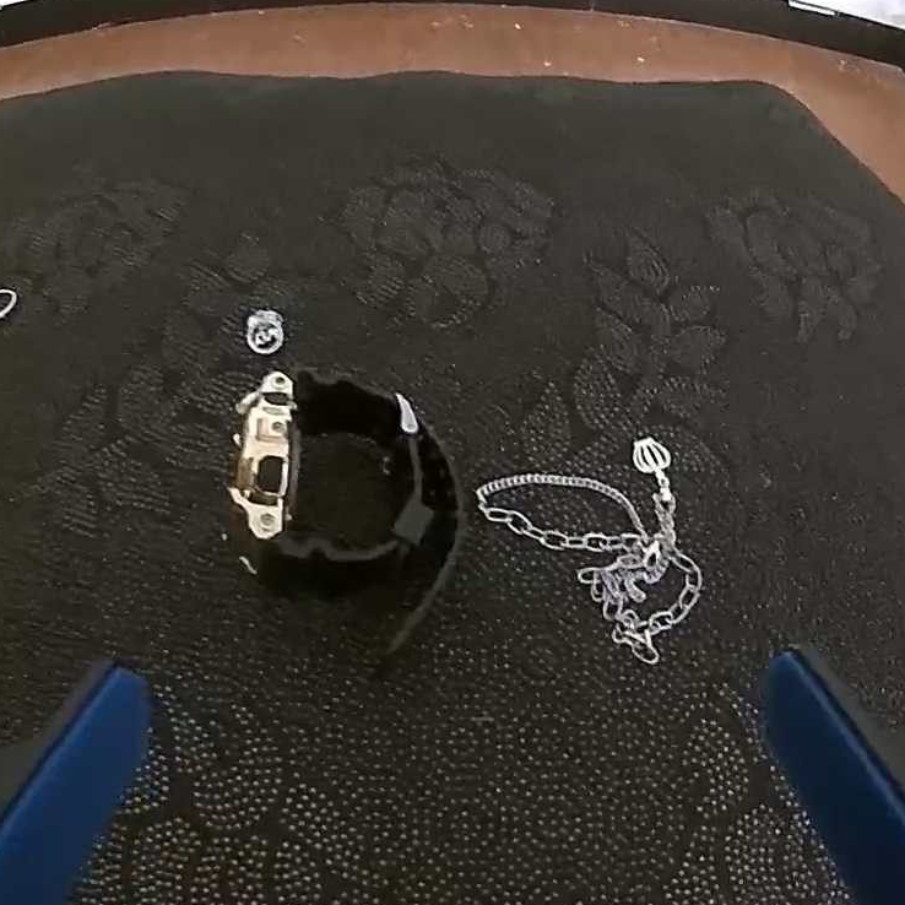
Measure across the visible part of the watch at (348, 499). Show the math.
Real size ≈ 6.8 cm
Endpoints: (239, 427), (451, 568)
Size in pixels = √((451 − 239)² + (568 − 427)²) = 255 px
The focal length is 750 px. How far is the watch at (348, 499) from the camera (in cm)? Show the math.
Distance = focal length × real size / size in pixels = 750 × 6.8 / 255 = 20.0 cm
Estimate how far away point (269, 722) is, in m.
0.19
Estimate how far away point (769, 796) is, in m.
0.19
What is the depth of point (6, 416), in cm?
24.4
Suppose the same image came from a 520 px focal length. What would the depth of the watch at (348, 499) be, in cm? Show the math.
Distance = focal length × real size / size in pixels = 520 × 6.8 / 255 = 13.9 cm
